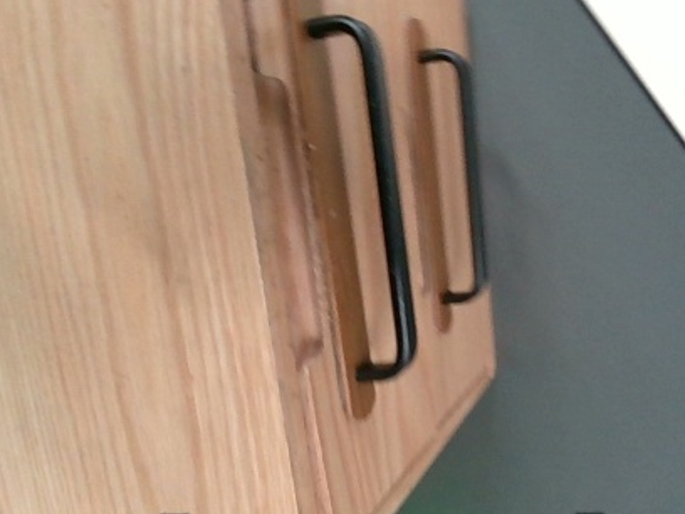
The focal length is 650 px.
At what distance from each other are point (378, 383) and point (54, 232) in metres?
0.168

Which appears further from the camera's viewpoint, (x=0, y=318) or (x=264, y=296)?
(x=0, y=318)

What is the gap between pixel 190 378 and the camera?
0.920 ft

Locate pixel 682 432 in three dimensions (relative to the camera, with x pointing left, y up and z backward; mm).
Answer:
(-284, -146, -503)

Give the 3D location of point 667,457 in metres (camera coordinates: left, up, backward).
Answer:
(-0.276, -0.170, -0.512)

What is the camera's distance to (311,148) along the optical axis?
0.295 meters

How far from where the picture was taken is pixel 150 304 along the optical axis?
284 mm

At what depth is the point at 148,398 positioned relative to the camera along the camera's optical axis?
29.3 cm

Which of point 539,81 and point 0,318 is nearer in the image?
point 0,318

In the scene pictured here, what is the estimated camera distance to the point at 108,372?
301 mm

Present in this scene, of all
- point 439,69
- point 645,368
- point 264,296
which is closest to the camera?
point 264,296

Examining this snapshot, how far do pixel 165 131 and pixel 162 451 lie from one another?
0.139 meters

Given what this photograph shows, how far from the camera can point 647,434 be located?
517mm

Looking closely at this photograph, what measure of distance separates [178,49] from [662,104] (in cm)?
37.7

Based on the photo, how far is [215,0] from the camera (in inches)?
9.66

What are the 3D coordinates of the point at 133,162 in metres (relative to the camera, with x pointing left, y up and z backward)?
(0.084, 0.038, -0.276)

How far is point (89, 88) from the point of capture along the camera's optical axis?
0.918 feet

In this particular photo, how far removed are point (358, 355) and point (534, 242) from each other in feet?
0.901

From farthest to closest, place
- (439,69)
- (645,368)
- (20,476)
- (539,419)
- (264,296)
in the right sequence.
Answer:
(539,419)
(645,368)
(439,69)
(20,476)
(264,296)

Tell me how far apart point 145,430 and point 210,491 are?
0.041m

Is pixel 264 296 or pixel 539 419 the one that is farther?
pixel 539 419

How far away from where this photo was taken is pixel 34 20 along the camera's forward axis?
0.287 meters

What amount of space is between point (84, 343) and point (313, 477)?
120mm
